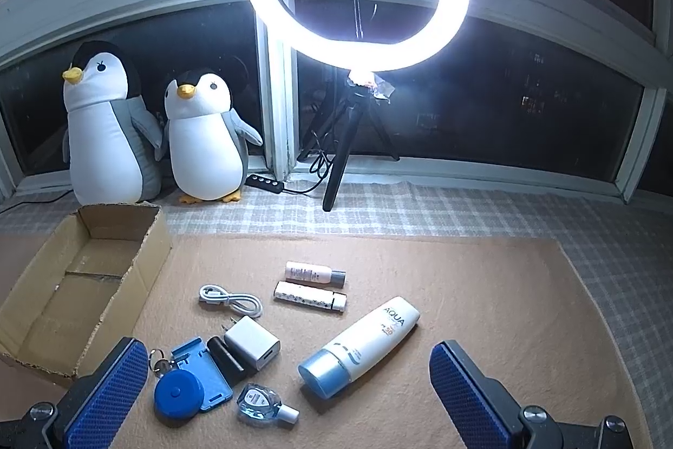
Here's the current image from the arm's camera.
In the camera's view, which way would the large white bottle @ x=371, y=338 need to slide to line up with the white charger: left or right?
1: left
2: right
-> 1
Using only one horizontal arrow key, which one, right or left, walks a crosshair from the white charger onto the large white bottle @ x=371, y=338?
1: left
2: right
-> 2
